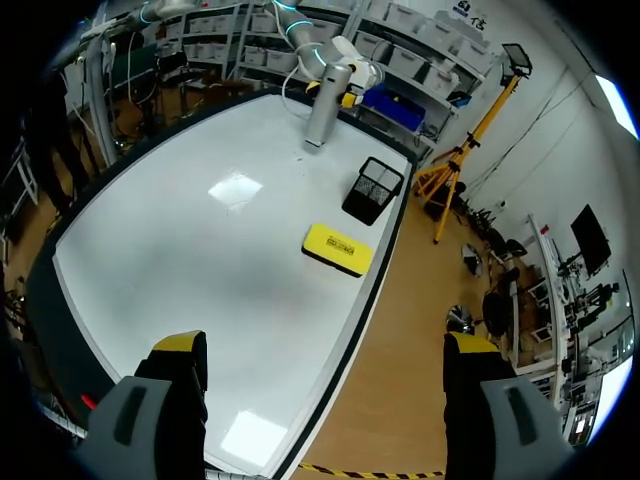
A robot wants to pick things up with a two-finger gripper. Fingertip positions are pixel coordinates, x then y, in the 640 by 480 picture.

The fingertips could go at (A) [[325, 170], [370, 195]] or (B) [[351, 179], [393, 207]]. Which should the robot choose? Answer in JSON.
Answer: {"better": "B", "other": "finger_hits_object"}

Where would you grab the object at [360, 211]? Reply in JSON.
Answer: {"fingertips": [[357, 172], [397, 197]]}

